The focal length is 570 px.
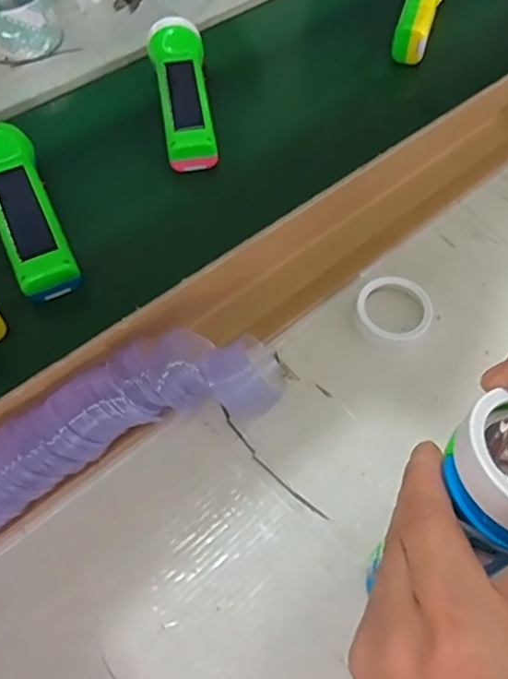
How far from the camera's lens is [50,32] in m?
0.59

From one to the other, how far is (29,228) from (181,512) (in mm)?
238

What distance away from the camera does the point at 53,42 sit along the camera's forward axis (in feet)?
1.96

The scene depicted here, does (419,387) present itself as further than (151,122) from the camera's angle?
No

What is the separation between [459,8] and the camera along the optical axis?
115.0 centimetres

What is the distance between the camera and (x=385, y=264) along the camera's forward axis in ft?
1.41

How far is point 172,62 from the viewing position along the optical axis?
528 millimetres

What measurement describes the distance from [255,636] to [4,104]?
52.4 centimetres

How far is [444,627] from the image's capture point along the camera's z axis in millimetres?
166

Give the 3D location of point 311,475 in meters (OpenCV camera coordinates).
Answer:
(0.035, 0.083, 0.353)

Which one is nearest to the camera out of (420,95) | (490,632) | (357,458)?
(490,632)

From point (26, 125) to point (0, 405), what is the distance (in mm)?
312

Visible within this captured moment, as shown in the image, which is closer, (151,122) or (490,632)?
(490,632)

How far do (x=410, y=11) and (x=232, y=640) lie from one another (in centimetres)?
57.7

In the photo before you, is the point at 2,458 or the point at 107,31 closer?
the point at 2,458

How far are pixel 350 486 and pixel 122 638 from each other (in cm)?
15.0

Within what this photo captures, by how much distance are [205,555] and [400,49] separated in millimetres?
511

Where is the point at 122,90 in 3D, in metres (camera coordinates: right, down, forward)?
(-0.128, -0.241, 0.553)

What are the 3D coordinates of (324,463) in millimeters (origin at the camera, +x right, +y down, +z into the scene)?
(44, 77, 357)

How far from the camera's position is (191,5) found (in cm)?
64.1

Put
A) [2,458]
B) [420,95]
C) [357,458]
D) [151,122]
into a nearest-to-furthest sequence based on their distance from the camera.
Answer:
[2,458]
[357,458]
[151,122]
[420,95]

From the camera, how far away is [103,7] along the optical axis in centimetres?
64.0

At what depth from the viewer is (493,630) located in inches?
6.33
